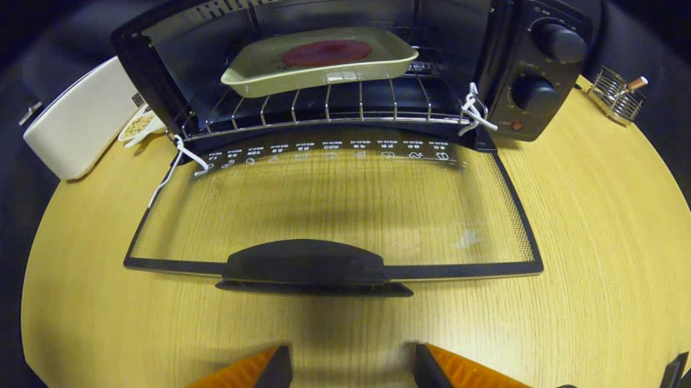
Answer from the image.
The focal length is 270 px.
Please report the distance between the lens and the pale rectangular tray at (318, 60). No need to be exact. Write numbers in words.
Twenty-two centimetres
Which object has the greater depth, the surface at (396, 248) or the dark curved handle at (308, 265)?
The surface at (396, 248)
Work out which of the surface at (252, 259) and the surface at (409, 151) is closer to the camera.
The surface at (252, 259)
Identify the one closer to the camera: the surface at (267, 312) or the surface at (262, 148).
The surface at (267, 312)
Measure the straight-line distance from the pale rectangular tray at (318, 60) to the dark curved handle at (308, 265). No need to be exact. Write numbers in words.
Twenty centimetres
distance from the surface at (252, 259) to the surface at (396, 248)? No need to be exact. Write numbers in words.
Nine centimetres
